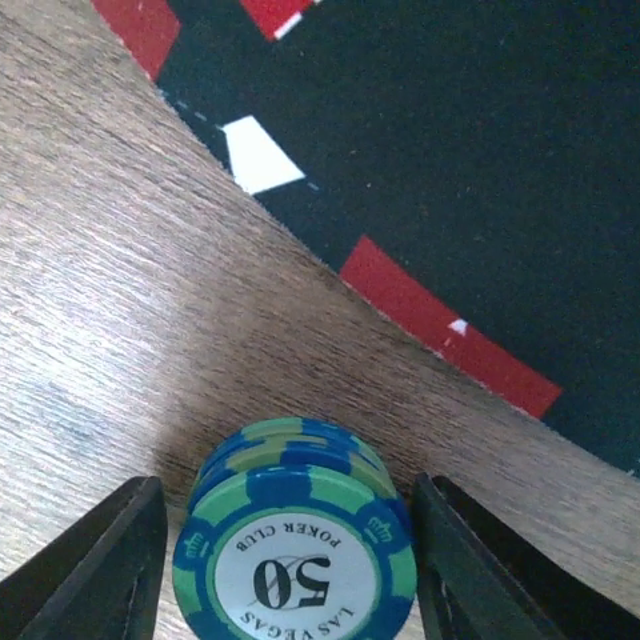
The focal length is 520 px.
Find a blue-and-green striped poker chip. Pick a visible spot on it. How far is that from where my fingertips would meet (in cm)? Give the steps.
Where the fingertips would meet: at (287, 507), depth ≈ 9.5 cm
Blue-and-green striped poker chip: at (294, 554), depth ≈ 8.2 cm
Forward = object depth − fingertip depth = 8.2 − 9.5 = -1.3 cm
Right of the fingertips ≈ 0.1 cm
Down from the fingertips ≈ 0.3 cm
Total distance = √(forward² + right² + down²) = √((-1.3)² + 0.1² + 0.3²) = 1.3 cm
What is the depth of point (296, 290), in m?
0.091
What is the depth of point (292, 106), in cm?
8.2
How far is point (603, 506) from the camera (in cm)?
9.7
